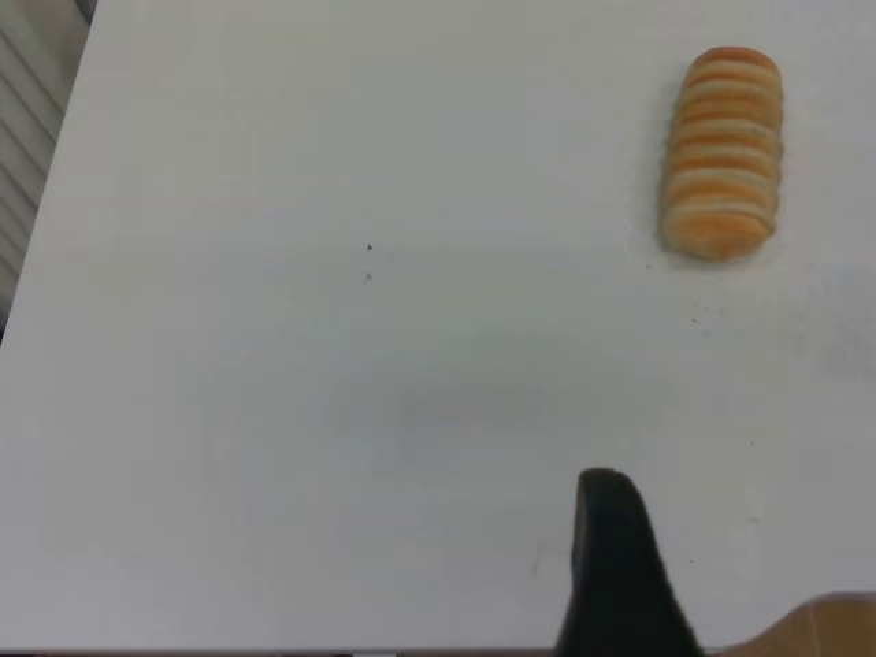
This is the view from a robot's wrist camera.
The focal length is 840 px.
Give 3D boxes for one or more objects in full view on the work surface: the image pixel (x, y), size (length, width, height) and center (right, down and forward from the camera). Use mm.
- brown bread roll: [722, 177], [140, 61, 41], [167, -101, 500] mm

